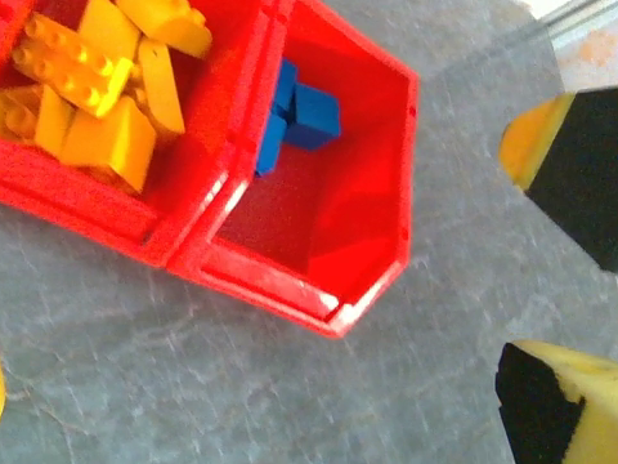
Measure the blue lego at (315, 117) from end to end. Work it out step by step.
True size ≈ 4.2 cm
Edge pixels: (309, 150), (321, 92)
Size in the image = sqrt((321 - 309)^2 + (150 - 92)^2) = 59 px
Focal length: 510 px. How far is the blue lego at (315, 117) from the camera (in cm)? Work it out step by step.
Depth = focal length * true size / size in the image = 510 * 4.2 / 59 = 36.3 cm
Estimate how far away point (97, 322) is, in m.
0.261
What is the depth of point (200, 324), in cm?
29.2
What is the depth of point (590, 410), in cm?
6.8
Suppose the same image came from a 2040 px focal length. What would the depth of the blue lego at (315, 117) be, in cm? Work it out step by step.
Depth = focal length * true size / size in the image = 2040 * 4.2 / 59 = 145.2 cm
